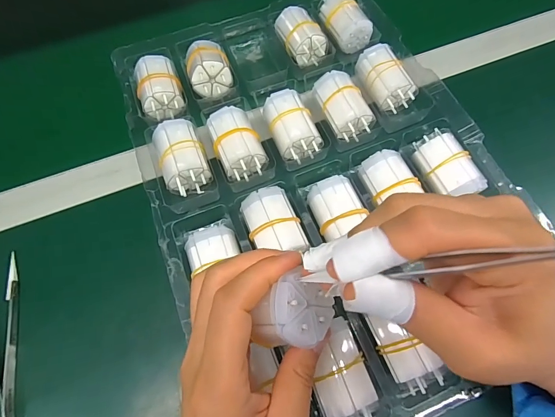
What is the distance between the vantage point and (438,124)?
30.8 centimetres

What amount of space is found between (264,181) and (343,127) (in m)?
0.09

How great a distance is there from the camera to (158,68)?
33.5cm

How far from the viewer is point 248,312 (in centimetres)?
16.1

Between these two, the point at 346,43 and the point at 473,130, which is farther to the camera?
the point at 346,43

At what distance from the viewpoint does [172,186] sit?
0.30 meters

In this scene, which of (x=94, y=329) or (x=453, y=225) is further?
(x=94, y=329)

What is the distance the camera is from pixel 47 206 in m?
0.33

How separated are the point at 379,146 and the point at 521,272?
0.20 meters

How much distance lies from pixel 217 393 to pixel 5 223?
28.8cm

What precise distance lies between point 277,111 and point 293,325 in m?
0.20

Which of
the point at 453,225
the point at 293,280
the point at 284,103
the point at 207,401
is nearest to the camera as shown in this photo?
the point at 453,225

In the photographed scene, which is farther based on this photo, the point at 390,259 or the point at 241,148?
the point at 241,148

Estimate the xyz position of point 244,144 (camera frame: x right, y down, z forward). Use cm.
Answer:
(-2.7, -5.5, 29.0)

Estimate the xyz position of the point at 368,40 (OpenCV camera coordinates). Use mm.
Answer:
(100, -184, 363)

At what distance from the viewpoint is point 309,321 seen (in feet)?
0.56

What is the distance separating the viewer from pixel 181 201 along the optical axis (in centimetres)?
30.1

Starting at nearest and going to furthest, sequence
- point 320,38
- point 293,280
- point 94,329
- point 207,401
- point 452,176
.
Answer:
point 207,401 < point 293,280 < point 452,176 < point 320,38 < point 94,329

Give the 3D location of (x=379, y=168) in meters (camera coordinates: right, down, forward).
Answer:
(0.084, -0.033, 0.278)

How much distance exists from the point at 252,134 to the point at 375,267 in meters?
0.20

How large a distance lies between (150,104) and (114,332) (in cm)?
28.2

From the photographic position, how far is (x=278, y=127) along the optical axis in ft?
0.99

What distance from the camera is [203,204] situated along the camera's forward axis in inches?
12.14
